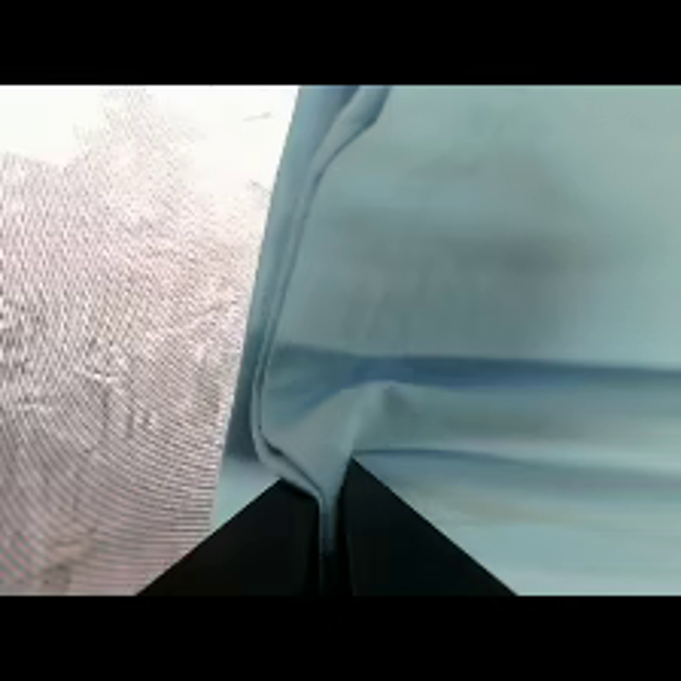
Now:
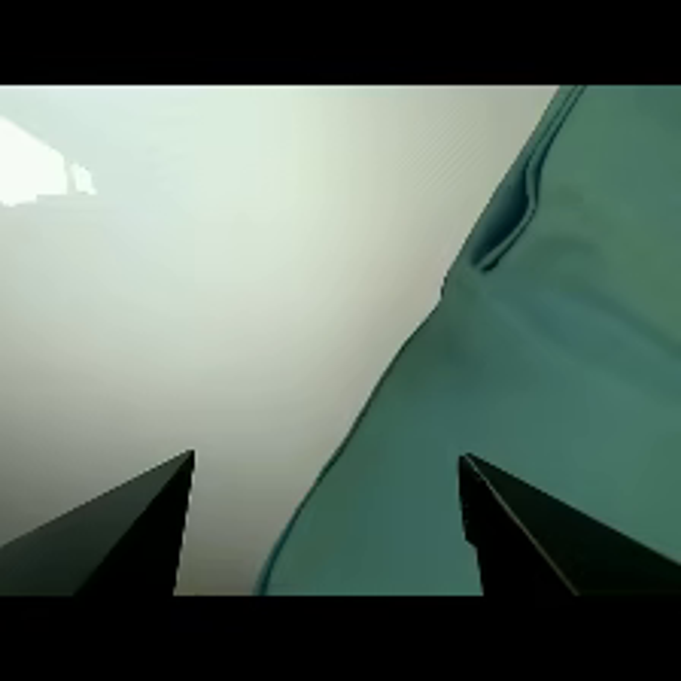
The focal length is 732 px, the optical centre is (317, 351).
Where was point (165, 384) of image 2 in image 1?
out of view
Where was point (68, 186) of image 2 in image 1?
out of view
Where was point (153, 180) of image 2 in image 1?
out of view
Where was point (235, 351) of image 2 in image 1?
out of view
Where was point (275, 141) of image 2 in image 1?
out of view
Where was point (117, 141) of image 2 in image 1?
out of view
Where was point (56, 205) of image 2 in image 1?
out of view
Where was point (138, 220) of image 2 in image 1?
out of view
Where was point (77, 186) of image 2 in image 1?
out of view
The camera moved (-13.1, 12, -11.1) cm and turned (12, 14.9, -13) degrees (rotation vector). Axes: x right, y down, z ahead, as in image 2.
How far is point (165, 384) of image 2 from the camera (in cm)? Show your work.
Same point in image 1: out of view, so can't triangulate
Estimated depth ≈ 27.5 cm
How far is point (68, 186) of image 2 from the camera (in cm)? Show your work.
Same point in image 1: out of view, so can't triangulate
Estimated depth ≈ 24.0 cm
